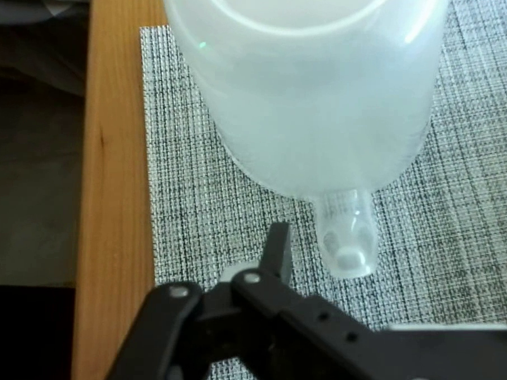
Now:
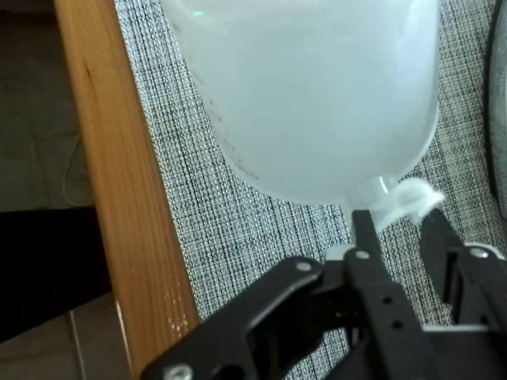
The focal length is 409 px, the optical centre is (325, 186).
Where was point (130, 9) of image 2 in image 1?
[157, 80]
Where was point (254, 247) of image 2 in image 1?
hidden
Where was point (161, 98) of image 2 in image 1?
[171, 173]
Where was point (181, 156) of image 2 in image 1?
[180, 240]
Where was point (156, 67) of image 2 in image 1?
[172, 140]
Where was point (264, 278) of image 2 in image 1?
on the gripper
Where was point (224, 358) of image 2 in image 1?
on the gripper
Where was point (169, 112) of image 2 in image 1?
[176, 189]
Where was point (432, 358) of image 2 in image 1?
on the gripper
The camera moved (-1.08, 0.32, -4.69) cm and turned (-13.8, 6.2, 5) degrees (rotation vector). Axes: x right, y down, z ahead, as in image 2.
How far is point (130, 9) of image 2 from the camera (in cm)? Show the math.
Match in image 1: (157, 80)
Lens distortion: small
With the camera's turn undone = (157, 80) rotated by (13.8, -6.2, -5) degrees = (68, -24)
Disparity in x = 68 - 130 = -62 px
Pixels from centre = 68 - 325 = -257 px
Depth = (focal length × move right - pixels from centre × move ahead) / disparity = (409 × (-1.08) - (-257) × (-4.69)) / (-62) = (-441.72 - 1205.33) / (-62) = -1647.05 / (-62) = 26.6 cm
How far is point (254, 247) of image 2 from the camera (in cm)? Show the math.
Match in image 1: hidden, so can't triangulate
Depth ≈ 26.9 cm
